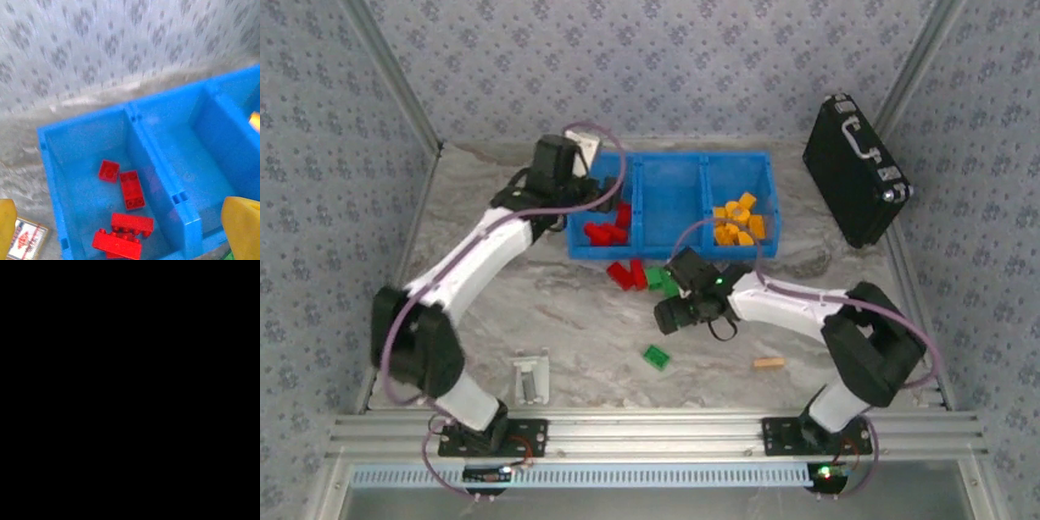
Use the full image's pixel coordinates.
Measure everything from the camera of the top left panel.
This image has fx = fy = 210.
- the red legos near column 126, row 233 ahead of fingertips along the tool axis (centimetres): 13.4
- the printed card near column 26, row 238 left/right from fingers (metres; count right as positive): -0.139
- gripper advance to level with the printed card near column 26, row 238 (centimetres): 14.9
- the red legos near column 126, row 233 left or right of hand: right
